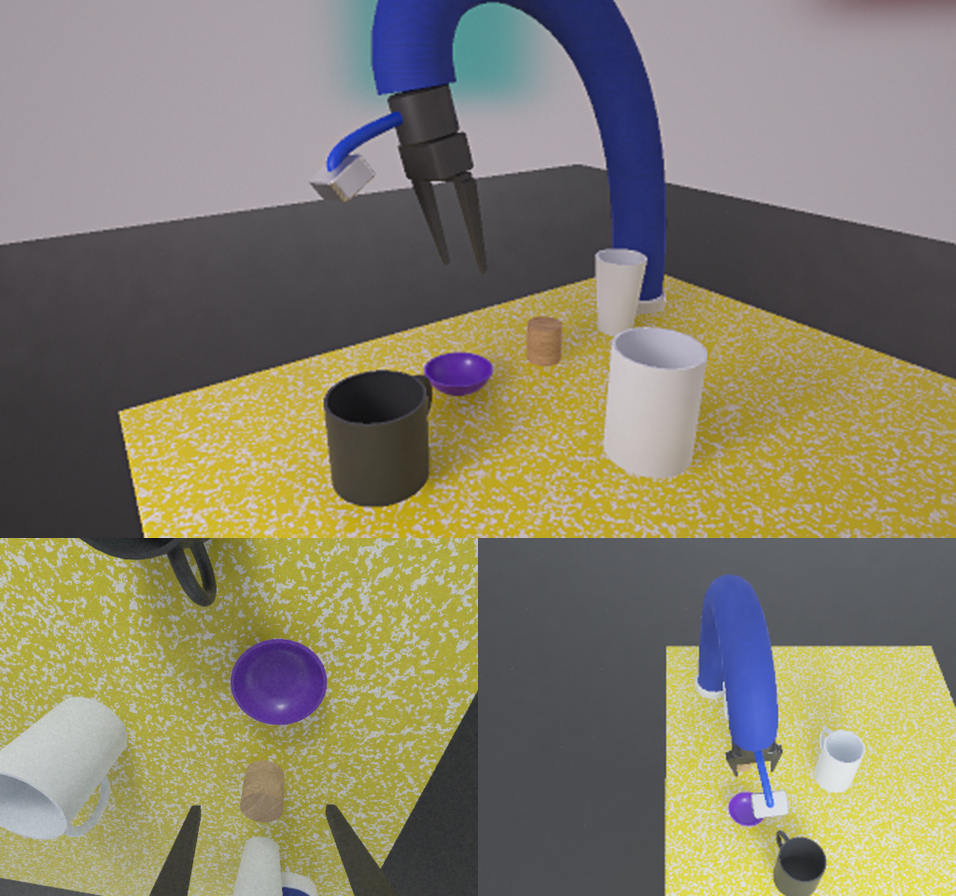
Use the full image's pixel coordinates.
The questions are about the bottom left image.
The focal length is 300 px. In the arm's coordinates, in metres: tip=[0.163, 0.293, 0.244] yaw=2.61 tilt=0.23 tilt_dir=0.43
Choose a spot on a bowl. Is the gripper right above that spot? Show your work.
Bowl: at (278, 681)
Going straight down, the gripper lands at: (274, 683)
Offset right in the image ≈ 0.004 m
Offset up in the image ≈ 0.001 m
Image right, in the arm's axes = (cos(yaw), sin(yaw)) = (cos(2.61), sin(2.61)) = (-0.862, 0.507)
Image up, in the arm's axes = (-sin(yaw), cos(yaw)) = (-0.507, -0.862)
Move = offset right × image right + offset up × image up = 0.004 × (-0.862, 0.507) + 0.001 × (-0.507, -0.862) = (-0.004, 0.001) m
Goal = tip + move = (0.163, 0.293) + (-0.004, 0.001) = (0.159, 0.294) m
Length of the move = √((-0.004)² + 0.001²) = 0.004 m
Lined up (within 0.02 m)? 0.004 < 0.02, so yes
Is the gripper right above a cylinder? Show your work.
Cylinder: at (262, 792)
Going straight down, the gripper lands at: (274, 683)
Offset right in the image ≈ -0.006 m
Offset up in the image ≈ -0.099 m
Image right, in the arm's axes = (cos(yaw), sin(yaw)) = (cos(2.61), sin(2.61)) = (-0.862, 0.507)
Image up, in the arm's axes = (-sin(yaw), cos(yaw)) = (-0.507, -0.862)
Move = offset right × image right + offset up × image up = -0.006 × (-0.862, 0.507) + (-0.099) × (-0.507, -0.862) = (0.055, 0.082) m
Goal = tip + move = (0.163, 0.293) + (0.055, 0.082) = (0.218, 0.375) m
Length of the move = √(0.055² + 0.082²) = 0.099 m
Lined up (within 0.02 m)? 0.099 ≥ 0.02, so no
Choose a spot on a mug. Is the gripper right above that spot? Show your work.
Mug: at (59, 769)
Going straight down, the gripper lands at: (274, 683)
Offset right in the image ≈ -0.173 m
Offset up in the image ≈ -0.046 m
Image right, in the arm's axes = (cos(yaw), sin(yaw)) = (cos(2.61), sin(2.61)) = (-0.862, 0.507)
Image up, in the arm's axes = (-sin(yaw), cos(yaw)) = (-0.507, -0.862)
Move = offset right × image right + offset up × image up = -0.173 × (-0.862, 0.507) + (-0.046) × (-0.507, -0.862) = (0.172, -0.048) m
Goal = tip + move = (0.163, 0.293) + (0.172, -0.048) = (0.335, 0.245) m
Length of the move = √(0.172² + (-0.048)²) = 0.179 m
Lined up (within 0.02 m)? 0.179 ≥ 0.02, so no
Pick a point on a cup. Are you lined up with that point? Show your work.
Cup: at (260, 869)
Going straight down, the gripper lands at: (274, 683)
Offset right in the image ≈ -0.005 m
Offset up in the image ≈ -0.233 m
Image right, in the arm's axes = (cos(yaw), sin(yaw)) = (cos(2.61), sin(2.61)) = (-0.862, 0.507)
Image up, in the arm's axes = (-sin(yaw), cos(yaw)) = (-0.507, -0.862)
Move = offset right × image right + offset up × image up = -0.005 × (-0.862, 0.507) + (-0.233) × (-0.507, -0.862) = (0.122, 0.198) m
Goal = tip + move = (0.163, 0.293) + (0.122, 0.198) = (0.285, 0.491) m
Length of the move = √(0.122² + 0.198²) = 0.233 m
Lined up (within 0.02 m)? 0.233 ≥ 0.02, so no
